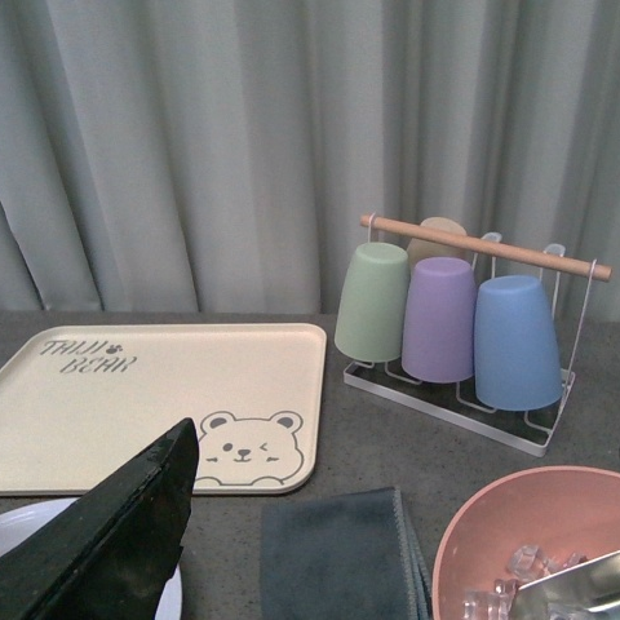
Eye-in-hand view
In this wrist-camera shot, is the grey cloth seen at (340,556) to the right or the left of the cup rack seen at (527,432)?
left
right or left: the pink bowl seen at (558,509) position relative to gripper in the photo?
right
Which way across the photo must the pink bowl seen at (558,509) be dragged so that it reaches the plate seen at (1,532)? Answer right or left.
left
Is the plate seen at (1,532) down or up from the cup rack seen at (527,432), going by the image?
down
